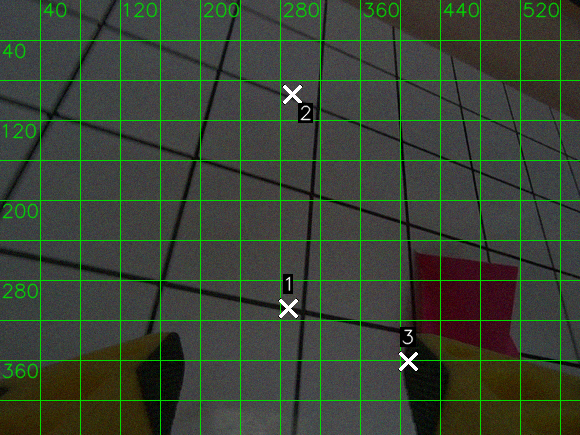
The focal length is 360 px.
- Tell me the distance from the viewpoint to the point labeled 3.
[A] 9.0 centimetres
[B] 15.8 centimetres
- A
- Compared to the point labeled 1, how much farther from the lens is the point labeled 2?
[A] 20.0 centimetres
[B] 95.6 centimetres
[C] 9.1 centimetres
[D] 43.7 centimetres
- C
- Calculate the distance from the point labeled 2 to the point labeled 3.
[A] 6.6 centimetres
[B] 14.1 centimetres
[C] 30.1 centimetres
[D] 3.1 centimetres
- C
